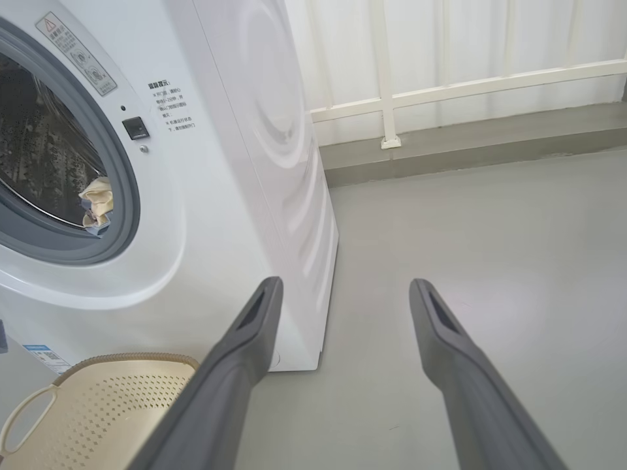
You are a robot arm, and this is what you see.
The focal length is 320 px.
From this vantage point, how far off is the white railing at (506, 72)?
Looks like 93.9 cm.
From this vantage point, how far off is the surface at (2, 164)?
Looks like 49.7 cm.
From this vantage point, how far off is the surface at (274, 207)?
Looks like 42.7 cm.
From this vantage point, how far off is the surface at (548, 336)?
Looks like 48.5 cm.
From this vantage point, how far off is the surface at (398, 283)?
Looks like 67.0 cm.
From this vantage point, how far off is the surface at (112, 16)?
Looks like 26.3 cm.
